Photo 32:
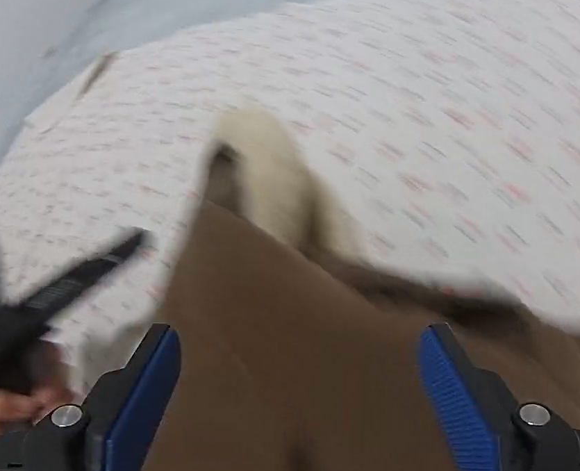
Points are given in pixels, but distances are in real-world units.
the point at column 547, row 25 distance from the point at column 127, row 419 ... 0.422 m
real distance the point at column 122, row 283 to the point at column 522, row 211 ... 0.347 m
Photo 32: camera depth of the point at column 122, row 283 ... 0.386 m
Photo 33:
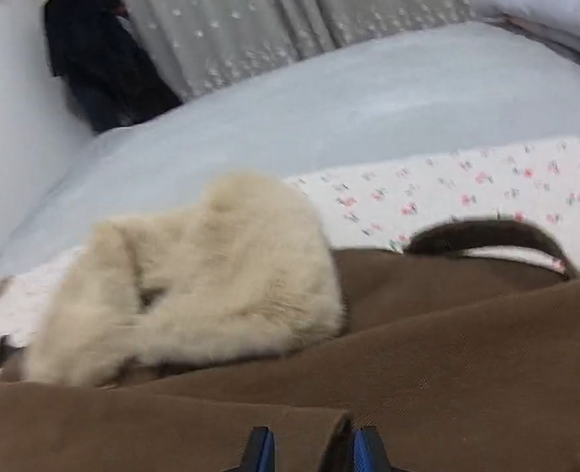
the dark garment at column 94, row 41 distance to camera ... 1.628 m
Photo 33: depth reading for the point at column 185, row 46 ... 1.893 m
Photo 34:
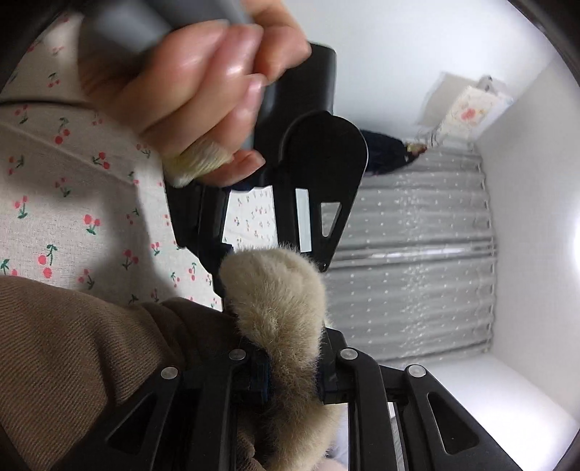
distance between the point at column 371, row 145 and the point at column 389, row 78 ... 0.689 m
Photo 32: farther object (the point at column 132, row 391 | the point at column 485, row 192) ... the point at column 485, row 192
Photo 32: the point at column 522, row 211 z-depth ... 0.258 m
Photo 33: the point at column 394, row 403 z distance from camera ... 0.135 m
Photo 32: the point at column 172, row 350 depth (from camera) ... 0.109 m
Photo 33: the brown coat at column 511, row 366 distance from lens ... 0.125 m
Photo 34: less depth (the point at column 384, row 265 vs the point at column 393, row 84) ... the point at column 393, row 84
